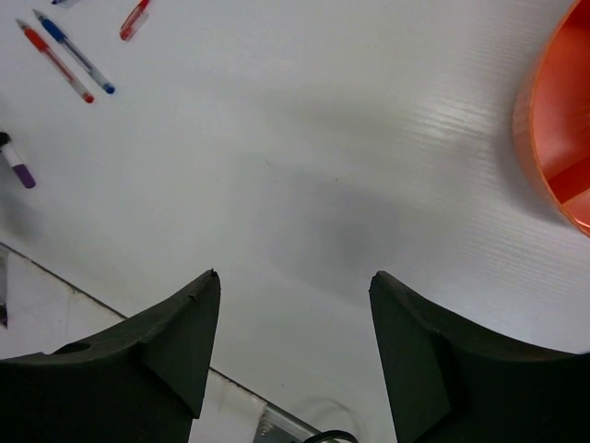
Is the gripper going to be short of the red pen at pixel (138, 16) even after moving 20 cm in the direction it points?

yes

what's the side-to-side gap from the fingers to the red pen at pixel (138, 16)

15.1 cm left

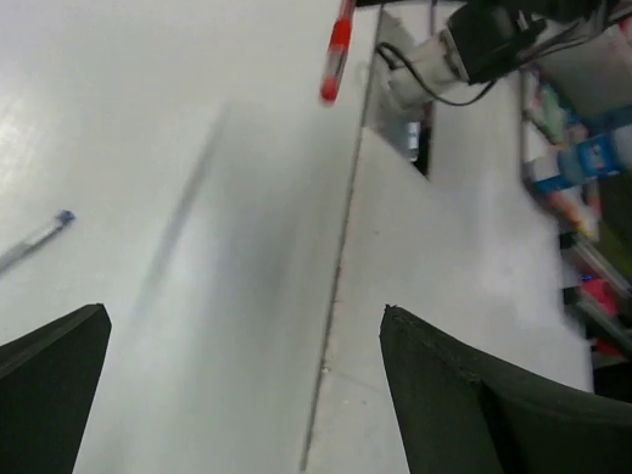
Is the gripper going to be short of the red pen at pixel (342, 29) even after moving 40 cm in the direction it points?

no

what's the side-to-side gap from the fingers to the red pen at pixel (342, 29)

5.1 cm right

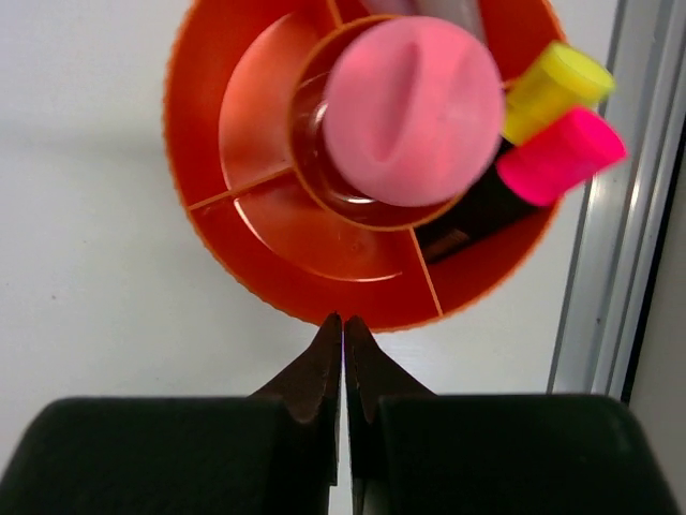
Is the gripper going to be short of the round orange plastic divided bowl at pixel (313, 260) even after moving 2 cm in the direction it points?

yes

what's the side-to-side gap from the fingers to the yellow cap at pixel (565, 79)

6.2 cm right

